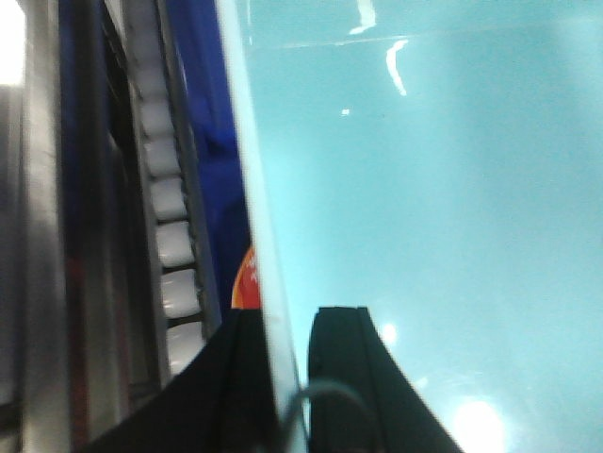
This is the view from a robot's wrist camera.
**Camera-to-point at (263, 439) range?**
2.9in

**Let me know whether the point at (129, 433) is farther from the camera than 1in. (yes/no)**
yes

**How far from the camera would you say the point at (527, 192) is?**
8.5in

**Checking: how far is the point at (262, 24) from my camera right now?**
8.5in

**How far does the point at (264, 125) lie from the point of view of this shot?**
8.8in

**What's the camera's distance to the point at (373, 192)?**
8.4in

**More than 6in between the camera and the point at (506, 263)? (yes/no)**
yes

